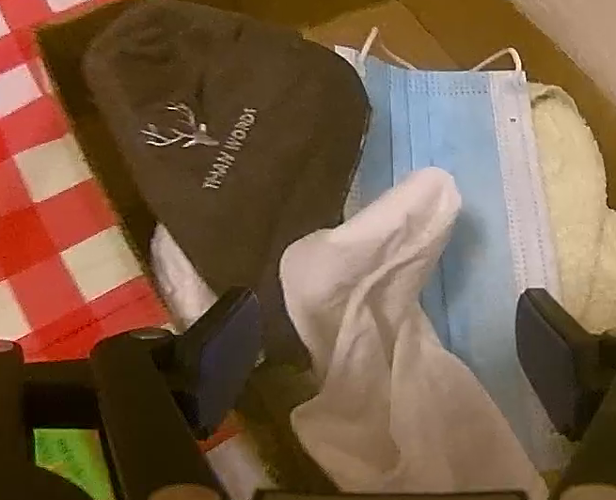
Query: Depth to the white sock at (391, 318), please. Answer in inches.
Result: It's 8.0 in away.
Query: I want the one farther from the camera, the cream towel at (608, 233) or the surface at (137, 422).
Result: Probably the cream towel at (608, 233).
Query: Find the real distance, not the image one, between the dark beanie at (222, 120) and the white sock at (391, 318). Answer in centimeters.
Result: Straight line: 8.7 cm.
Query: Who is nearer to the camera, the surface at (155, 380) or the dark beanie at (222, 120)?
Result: The surface at (155, 380) is closer to the camera.
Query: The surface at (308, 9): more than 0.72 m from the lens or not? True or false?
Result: false
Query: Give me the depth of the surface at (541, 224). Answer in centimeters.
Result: Somewhere near 26.6 cm.
